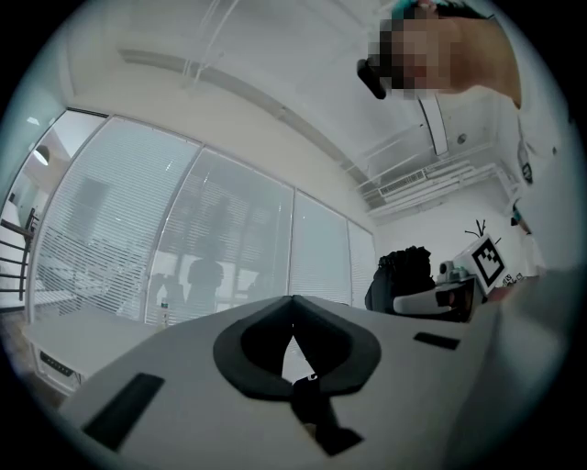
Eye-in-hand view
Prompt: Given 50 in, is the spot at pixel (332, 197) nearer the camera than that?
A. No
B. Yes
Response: A. No

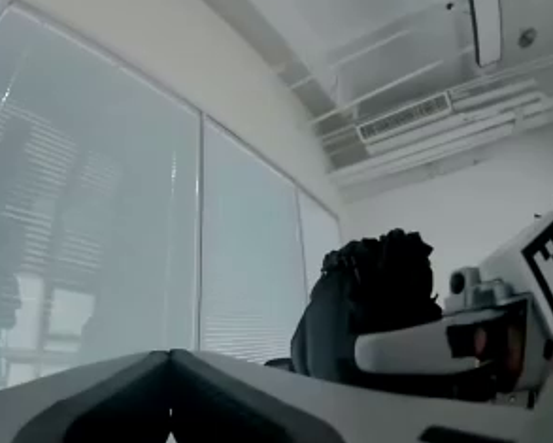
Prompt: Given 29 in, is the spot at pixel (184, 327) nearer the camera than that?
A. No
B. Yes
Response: A. No

